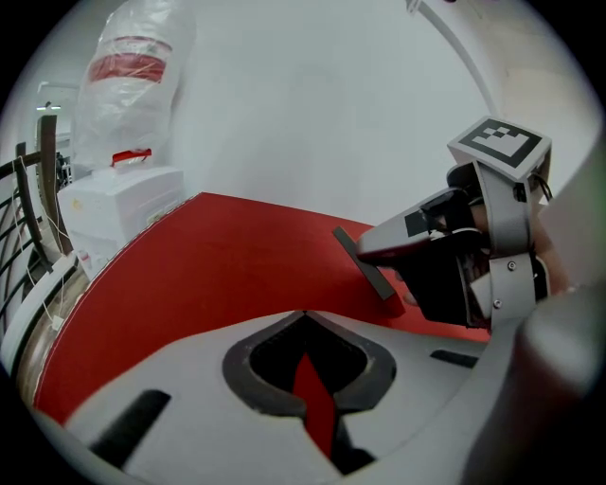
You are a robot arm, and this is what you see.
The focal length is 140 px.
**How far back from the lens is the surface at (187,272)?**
16.7cm

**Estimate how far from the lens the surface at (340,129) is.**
43.5cm

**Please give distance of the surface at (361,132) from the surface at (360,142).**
4.1cm

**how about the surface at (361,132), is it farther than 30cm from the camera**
yes

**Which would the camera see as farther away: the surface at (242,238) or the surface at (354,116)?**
the surface at (354,116)

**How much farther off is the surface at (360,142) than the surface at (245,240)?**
19.4cm

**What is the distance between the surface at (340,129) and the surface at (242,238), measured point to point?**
50.6cm

